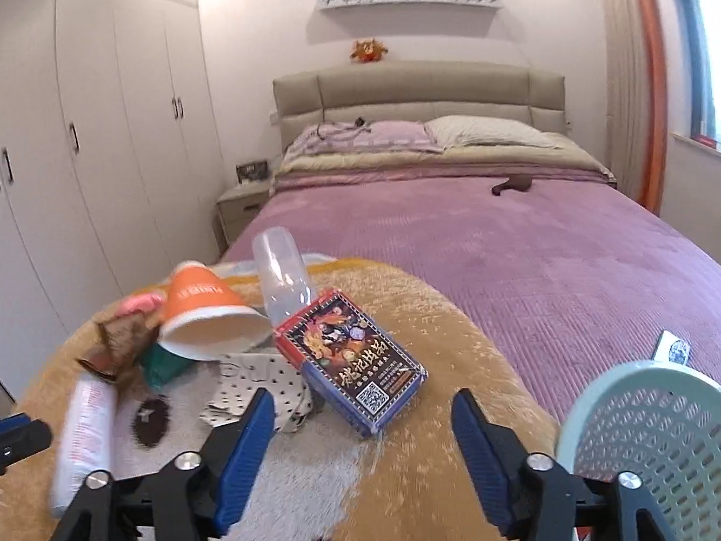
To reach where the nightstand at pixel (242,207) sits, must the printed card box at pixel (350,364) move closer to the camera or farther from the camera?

farther

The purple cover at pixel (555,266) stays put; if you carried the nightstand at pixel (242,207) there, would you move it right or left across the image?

right

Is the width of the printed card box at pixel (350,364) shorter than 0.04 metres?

no

